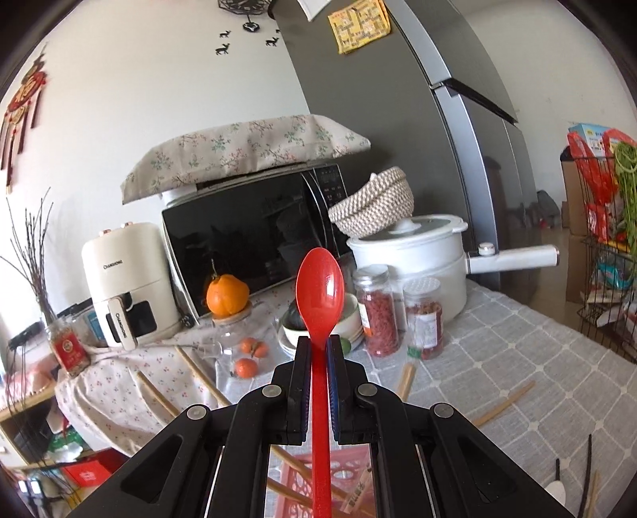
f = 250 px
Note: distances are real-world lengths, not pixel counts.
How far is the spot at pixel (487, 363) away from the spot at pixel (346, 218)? 13.4 inches
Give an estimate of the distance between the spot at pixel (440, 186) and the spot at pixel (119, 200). 38.1 inches
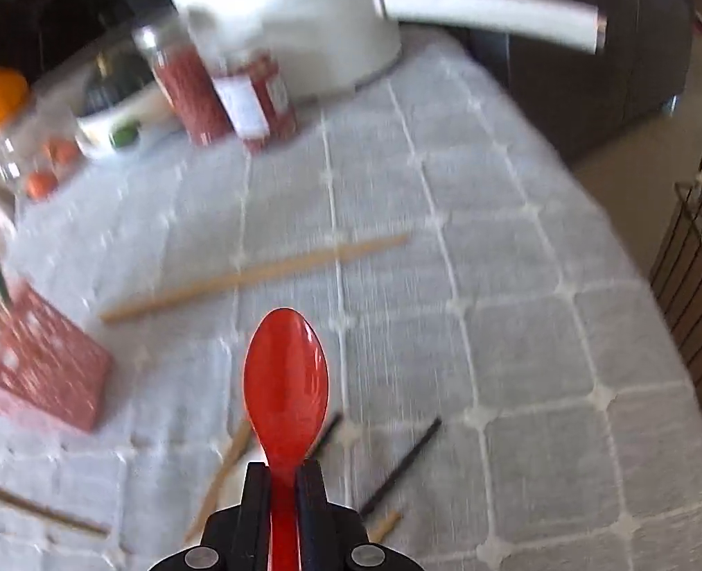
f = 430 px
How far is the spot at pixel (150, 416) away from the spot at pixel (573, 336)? 10.4 inches
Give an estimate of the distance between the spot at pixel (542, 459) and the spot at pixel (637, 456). 2.2 inches
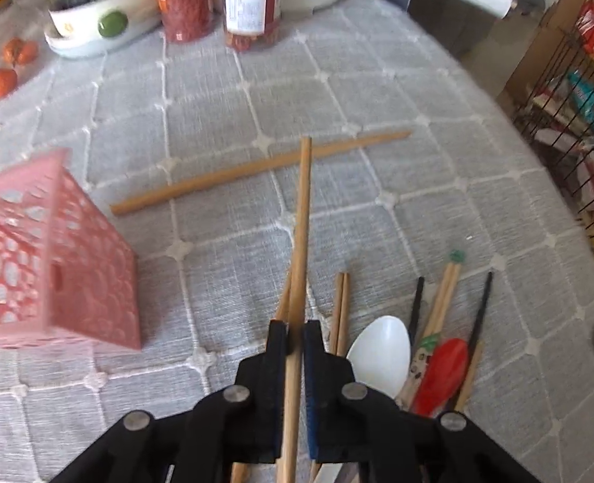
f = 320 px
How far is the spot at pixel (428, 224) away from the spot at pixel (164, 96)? 9.6 inches
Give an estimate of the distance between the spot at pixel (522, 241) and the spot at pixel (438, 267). 3.6 inches
